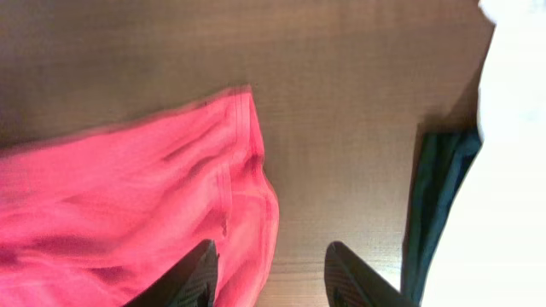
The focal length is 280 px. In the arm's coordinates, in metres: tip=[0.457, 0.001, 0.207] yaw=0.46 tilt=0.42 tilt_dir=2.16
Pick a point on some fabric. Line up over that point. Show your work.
Fabric: pixel (450, 149)
Spot straight below the gripper: (283, 180)
Offset right in the image ≈ 0.171 m
Offset up in the image ≈ 0.036 m
Image right, in the arm's axes = (cos(yaw), sin(yaw)) = (cos(0.46), sin(0.46)) = (0.896, 0.444)
Image up, in the arm's axes = (-sin(yaw), cos(yaw)) = (-0.444, 0.896)
Move = offset right × image right + offset up × image up = 0.171 × (0.896, 0.444) + 0.036 × (-0.444, 0.896) = (0.137, 0.108) m
Target = tip + move = (0.457, 0.001) + (0.137, 0.108) = (0.594, 0.109) m
Distance to move = √(0.137² + 0.108²) = 0.174 m
Lined up already (within 0.02 m)? 0.174 ≥ 0.02, so no
